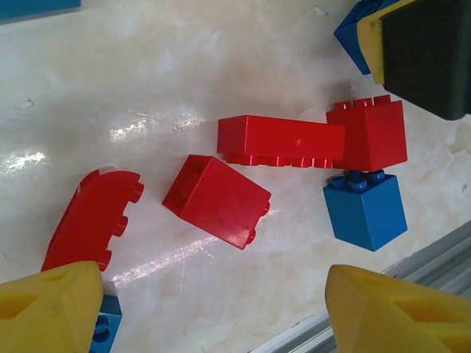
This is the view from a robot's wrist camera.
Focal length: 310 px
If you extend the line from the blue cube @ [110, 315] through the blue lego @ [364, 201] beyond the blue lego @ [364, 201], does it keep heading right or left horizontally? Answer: Right
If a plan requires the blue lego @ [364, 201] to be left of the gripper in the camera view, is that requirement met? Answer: No
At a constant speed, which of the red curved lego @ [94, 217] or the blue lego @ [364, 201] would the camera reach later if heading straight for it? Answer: The blue lego
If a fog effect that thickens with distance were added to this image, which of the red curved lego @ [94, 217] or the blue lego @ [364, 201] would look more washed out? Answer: The blue lego
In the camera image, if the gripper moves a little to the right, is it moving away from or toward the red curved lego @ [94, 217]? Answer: Away from
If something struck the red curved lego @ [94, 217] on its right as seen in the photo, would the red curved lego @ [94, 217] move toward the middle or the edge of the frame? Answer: The edge
